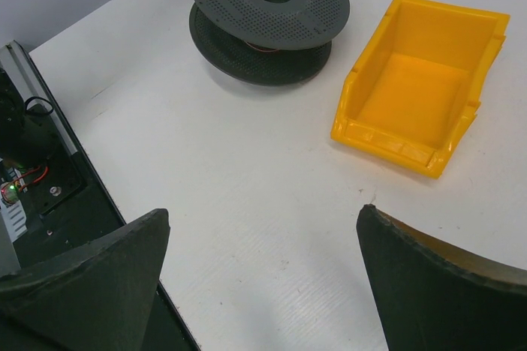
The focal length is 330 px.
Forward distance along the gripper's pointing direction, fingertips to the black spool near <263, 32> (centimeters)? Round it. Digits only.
28
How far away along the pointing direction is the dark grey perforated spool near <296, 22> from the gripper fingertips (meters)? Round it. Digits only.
0.30
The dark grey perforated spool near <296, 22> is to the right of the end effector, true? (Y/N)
Y
